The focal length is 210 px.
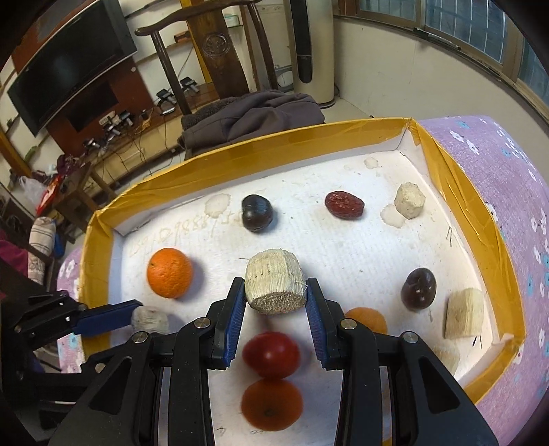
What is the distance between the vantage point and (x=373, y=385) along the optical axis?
4.4 cm

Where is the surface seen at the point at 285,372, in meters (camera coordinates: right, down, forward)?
(0.006, 0.075, 0.091)

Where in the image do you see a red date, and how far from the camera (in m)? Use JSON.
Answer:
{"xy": [343, 205], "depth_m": 0.144}

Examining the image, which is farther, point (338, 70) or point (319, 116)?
point (338, 70)

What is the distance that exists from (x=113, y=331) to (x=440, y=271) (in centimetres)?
26.6

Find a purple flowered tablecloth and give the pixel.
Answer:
(497, 165)

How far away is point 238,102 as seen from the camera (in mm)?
588

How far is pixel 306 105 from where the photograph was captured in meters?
0.629

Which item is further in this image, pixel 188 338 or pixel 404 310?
pixel 404 310

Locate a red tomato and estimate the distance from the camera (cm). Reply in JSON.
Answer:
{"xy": [271, 355], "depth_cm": 9.3}

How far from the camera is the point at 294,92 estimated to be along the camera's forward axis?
1.563 m

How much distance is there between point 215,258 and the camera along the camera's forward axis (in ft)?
0.492

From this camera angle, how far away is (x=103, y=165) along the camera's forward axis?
1141 millimetres

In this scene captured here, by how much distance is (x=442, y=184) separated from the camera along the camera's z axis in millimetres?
139

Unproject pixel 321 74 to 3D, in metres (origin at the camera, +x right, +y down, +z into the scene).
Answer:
(0.388, -1.227, 1.318)

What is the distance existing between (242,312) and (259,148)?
4.53 inches

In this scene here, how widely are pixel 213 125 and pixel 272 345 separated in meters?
0.590

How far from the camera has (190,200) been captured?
0.573 feet

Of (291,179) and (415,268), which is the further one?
(291,179)

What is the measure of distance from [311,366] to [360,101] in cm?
191.6
